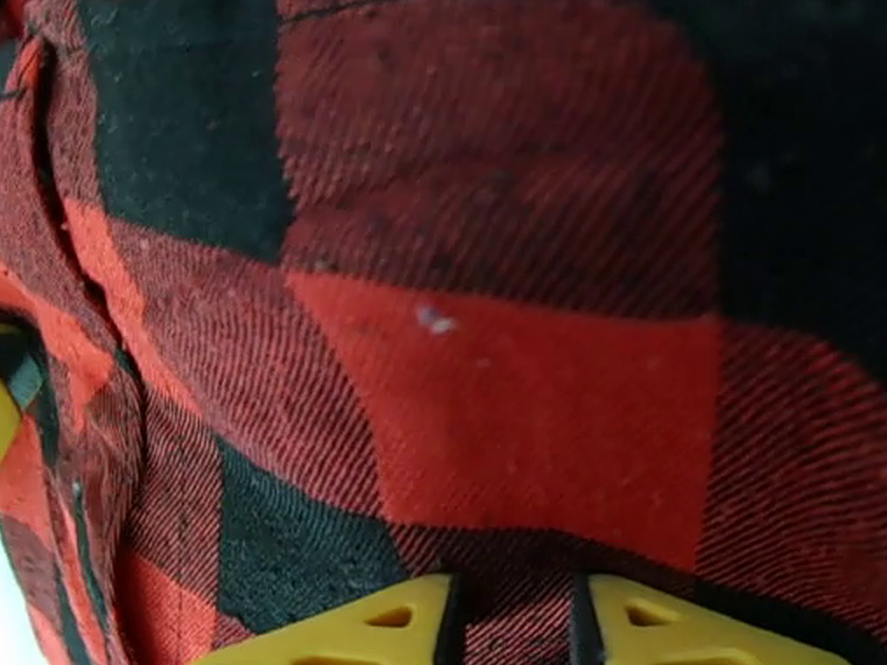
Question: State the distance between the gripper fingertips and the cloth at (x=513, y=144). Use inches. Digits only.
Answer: 2.4

